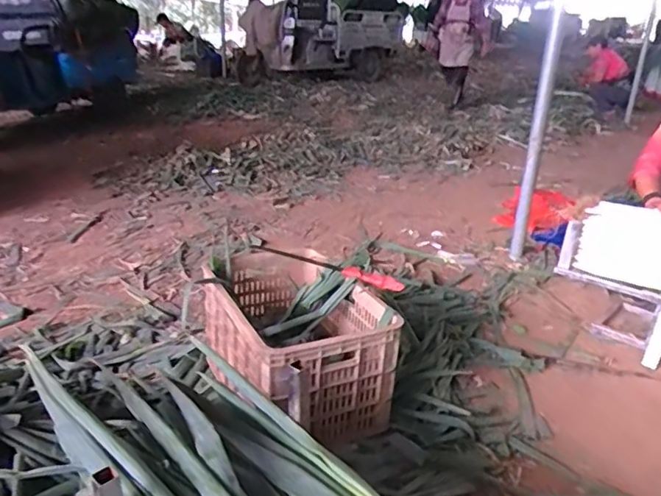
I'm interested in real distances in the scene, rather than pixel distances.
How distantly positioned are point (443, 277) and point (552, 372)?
28.68 inches

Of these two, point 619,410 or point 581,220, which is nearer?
point 619,410

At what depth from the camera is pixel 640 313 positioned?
209.8cm

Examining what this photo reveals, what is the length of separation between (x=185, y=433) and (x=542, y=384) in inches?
45.20

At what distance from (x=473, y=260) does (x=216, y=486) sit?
2.034m

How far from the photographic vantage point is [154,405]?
918 mm

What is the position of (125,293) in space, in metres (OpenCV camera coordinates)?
(-0.757, 0.167, 2.080)

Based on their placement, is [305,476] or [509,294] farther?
[509,294]

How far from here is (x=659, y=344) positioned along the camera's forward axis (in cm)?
173.1

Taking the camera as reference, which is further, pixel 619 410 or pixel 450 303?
pixel 450 303

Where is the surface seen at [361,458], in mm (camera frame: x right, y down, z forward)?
(71, 486, 1302)

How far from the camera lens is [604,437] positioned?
4.812 feet

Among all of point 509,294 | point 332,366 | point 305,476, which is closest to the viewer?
point 305,476

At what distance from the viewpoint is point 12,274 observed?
7.143 ft

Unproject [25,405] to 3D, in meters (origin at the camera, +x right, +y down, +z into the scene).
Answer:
(-0.654, 0.337, 1.207)

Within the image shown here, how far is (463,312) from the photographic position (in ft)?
6.481

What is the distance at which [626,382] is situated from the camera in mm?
1701

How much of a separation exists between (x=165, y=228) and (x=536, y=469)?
83.52 inches

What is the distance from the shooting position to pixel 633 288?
1905mm

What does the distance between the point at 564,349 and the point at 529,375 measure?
23.8cm

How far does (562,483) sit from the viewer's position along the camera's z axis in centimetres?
130.1

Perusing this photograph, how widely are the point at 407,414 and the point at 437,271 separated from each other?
1.045 metres

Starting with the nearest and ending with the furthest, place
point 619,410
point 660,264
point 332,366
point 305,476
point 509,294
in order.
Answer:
point 305,476 → point 332,366 → point 619,410 → point 660,264 → point 509,294
